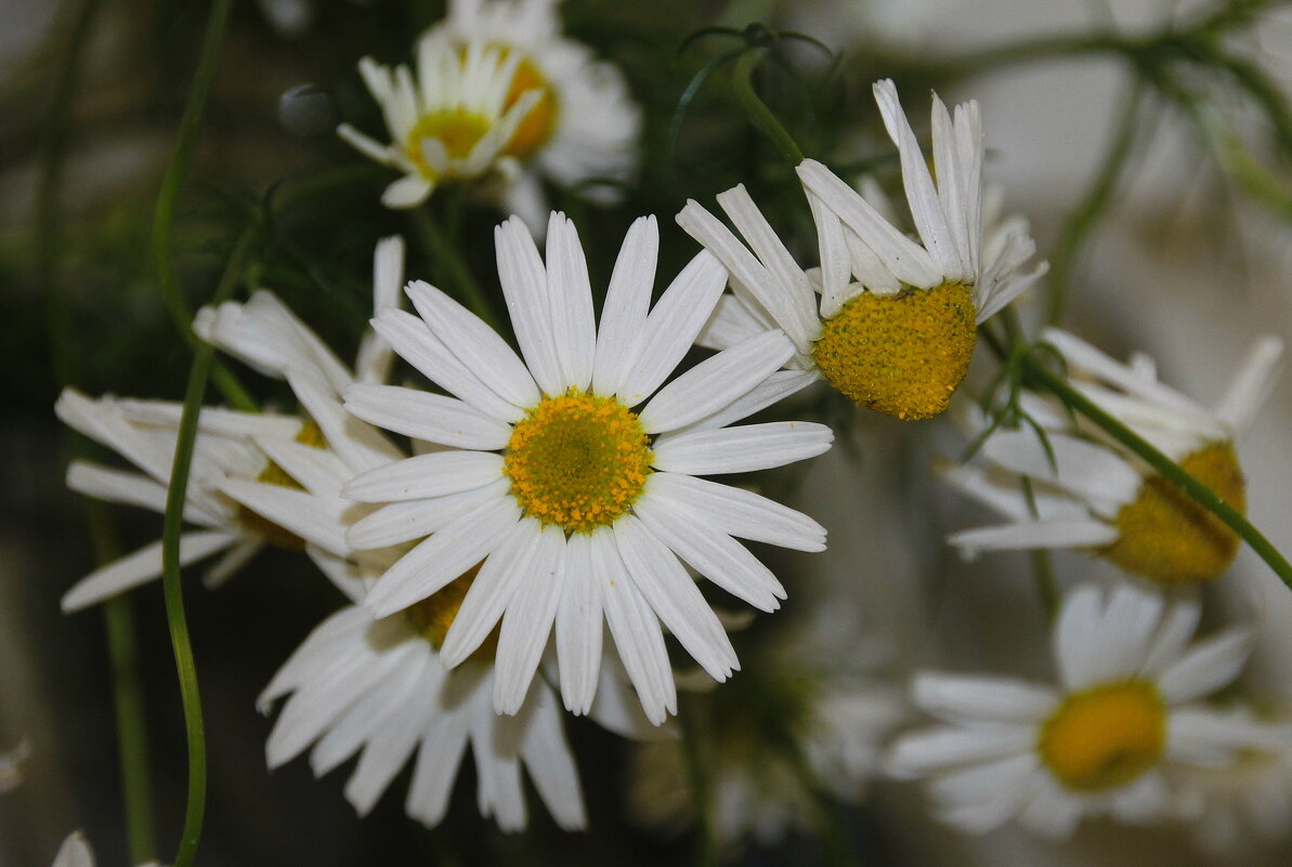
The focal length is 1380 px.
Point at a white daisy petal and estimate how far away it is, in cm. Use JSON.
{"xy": [427, 416], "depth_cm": 10.9}
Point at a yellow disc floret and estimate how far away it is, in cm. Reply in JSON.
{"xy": [901, 349], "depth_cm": 10.5}
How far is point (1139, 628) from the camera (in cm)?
14.7
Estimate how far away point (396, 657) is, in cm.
12.5
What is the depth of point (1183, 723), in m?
0.157
